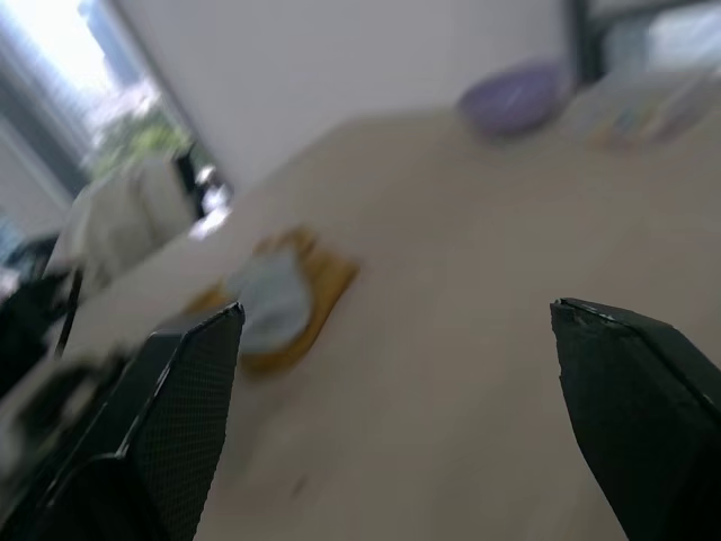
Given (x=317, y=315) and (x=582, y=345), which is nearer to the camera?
(x=582, y=345)

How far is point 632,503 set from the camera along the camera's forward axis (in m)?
0.069

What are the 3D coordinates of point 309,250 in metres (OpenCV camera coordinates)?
(-0.053, -0.023, 0.508)

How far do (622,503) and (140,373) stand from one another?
8.0cm

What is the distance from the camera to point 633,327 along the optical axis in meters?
0.075

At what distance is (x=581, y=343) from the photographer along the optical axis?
0.084 metres

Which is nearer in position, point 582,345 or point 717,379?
point 717,379

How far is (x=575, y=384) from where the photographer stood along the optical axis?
0.088 metres

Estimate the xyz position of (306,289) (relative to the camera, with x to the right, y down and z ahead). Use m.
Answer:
(-0.047, 0.018, 0.434)

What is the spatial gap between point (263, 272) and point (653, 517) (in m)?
0.430

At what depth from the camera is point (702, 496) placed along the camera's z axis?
0.057 metres

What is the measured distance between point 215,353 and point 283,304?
33.0 centimetres

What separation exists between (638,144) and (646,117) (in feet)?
0.115

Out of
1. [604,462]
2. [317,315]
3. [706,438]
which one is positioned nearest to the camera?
[706,438]

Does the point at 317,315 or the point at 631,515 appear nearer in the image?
the point at 631,515

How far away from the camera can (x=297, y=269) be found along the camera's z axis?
45.8 centimetres

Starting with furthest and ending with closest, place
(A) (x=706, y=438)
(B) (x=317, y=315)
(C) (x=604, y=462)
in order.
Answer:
(B) (x=317, y=315), (C) (x=604, y=462), (A) (x=706, y=438)

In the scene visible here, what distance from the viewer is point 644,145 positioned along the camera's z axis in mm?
417

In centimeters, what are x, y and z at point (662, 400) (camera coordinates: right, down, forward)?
(4.4, 1.9, 6.3)

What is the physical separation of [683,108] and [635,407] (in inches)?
18.34

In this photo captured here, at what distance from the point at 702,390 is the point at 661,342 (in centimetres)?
1.2

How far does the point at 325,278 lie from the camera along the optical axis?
43.9 cm

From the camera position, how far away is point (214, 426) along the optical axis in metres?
0.080
